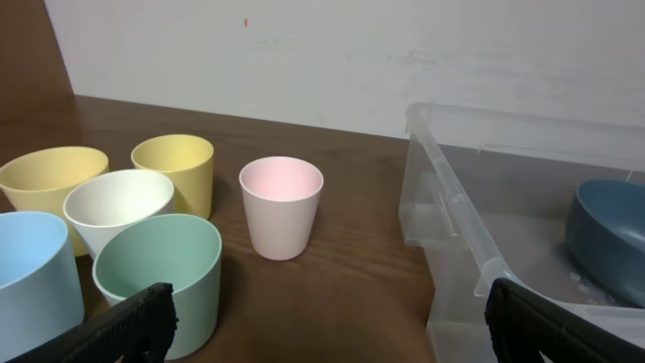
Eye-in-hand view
Prompt: Measured from the gripper's fingertips, which is closer: the white cup located at (126, 196) or the blue bowl located at (603, 208)?
A: the white cup B: the blue bowl
Response: A

Prompt: Of the two objects the yellow cup located at (41, 175) and the pink cup located at (280, 180), which is at the smaller distance from the gripper's fingertips?
A: the pink cup B: the yellow cup
Response: A

Prompt: Is the green cup located at (164, 250) to the left or right of the blue bowl located at (603, 208) in the image?
A: right B: left
Response: B

Prompt: Which way, closer to the camera or farther from it, must the green cup located at (164, 250) be carried to arrive at the blue bowl located at (603, 208)?
A: farther B: closer
Response: A

Prompt: Assuming the yellow cup located at (41, 175) stays put, should the green cup located at (164, 250) be carried down or up in the picture to reach it?
A: down B: up
Response: B

